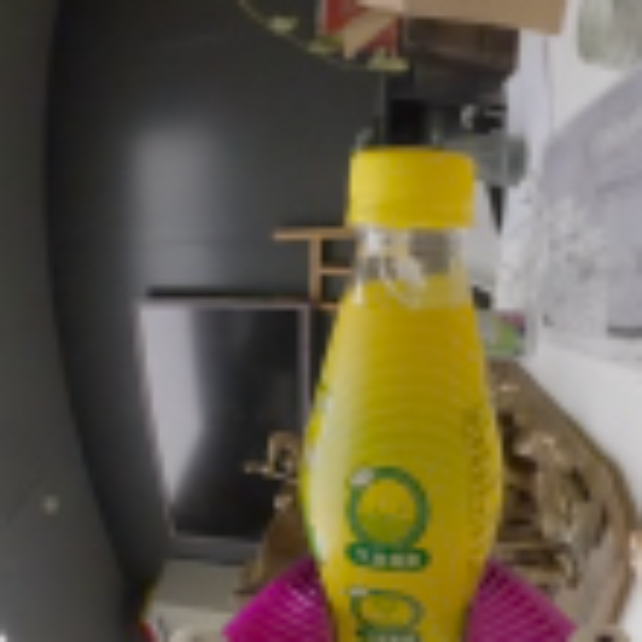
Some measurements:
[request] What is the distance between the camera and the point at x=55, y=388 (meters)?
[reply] 2.698 meters.
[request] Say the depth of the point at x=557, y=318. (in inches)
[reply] 22.0 inches.
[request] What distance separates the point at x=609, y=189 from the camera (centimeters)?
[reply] 42.4 centimeters.
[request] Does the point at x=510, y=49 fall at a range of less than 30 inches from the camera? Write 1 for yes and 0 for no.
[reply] 0
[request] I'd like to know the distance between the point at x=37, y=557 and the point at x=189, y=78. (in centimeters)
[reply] 262.8 centimeters.
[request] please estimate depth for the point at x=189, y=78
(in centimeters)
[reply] 221.8 centimeters.
